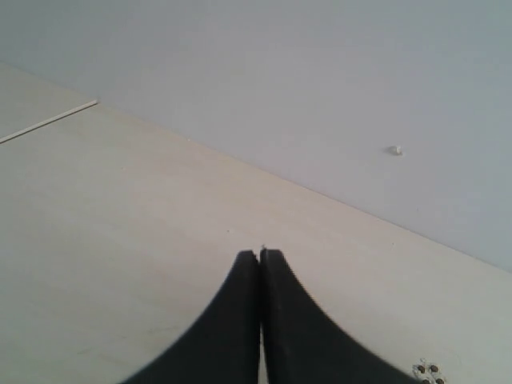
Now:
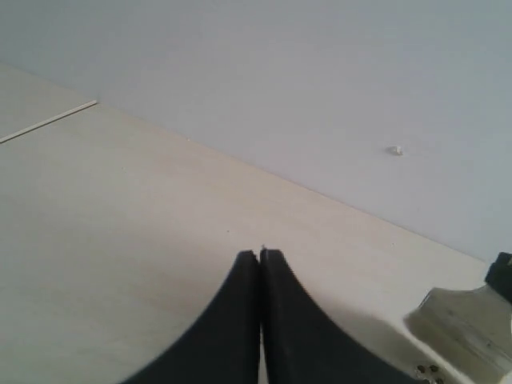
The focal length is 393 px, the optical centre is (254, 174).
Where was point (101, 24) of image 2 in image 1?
[100, 24]
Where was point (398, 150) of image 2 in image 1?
[398, 150]
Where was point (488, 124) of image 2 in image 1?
[489, 123]
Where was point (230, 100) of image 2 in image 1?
[230, 100]
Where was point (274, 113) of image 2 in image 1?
[273, 112]
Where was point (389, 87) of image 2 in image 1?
[389, 86]
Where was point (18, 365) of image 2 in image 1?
[16, 367]
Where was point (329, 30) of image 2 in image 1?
[328, 29]
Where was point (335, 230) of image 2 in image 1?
[335, 229]
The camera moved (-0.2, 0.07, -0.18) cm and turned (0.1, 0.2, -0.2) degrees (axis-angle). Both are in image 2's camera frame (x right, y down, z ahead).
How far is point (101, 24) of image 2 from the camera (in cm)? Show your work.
In image 1: (100, 24)
Lens distortion: small
With the camera's turn undone = (100, 24) rotated by (-0.1, -0.2, 0.2) degrees = (99, 24)
Shift in x = 99 - 101 = -2 px, too small to triangulate
Depth by eye ≈ 63.6 cm
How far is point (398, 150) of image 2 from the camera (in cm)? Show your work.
In image 1: (398, 150)
Lens distortion: small
With the camera's turn undone = (398, 150) rotated by (-0.1, -0.2, 0.2) degrees = (397, 151)
Shift in x = 397 - 398 = -1 px, too small to triangulate
Depth by eye ≈ 63.1 cm
